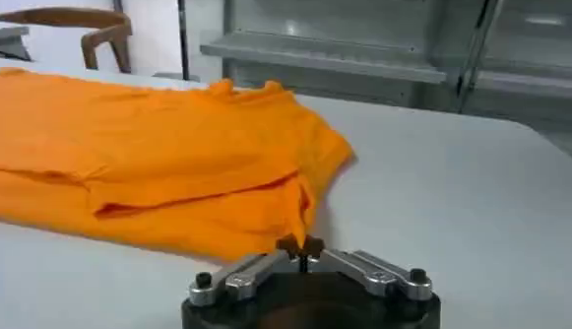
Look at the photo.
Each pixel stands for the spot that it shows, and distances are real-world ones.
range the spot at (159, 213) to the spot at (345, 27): 55.6 inches.
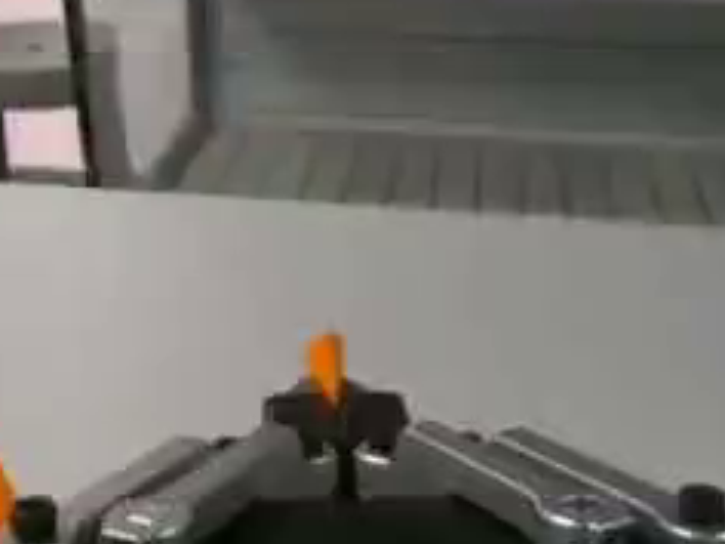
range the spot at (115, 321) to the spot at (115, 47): 33.6 inches.
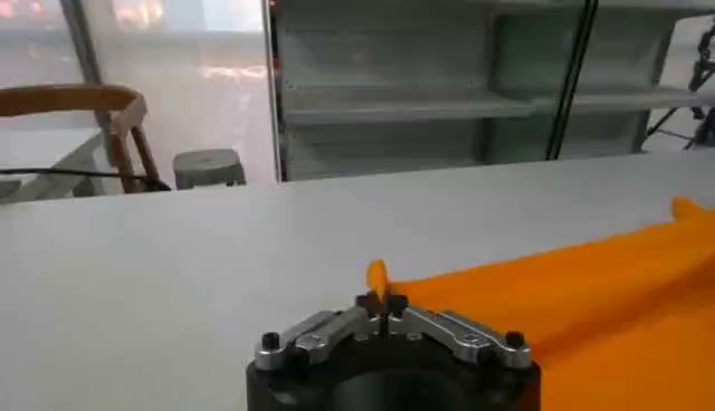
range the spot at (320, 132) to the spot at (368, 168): 10.7 inches.
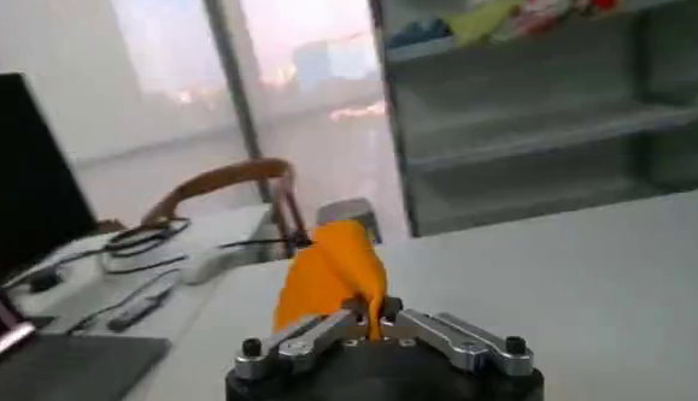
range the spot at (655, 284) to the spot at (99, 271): 38.4 inches.
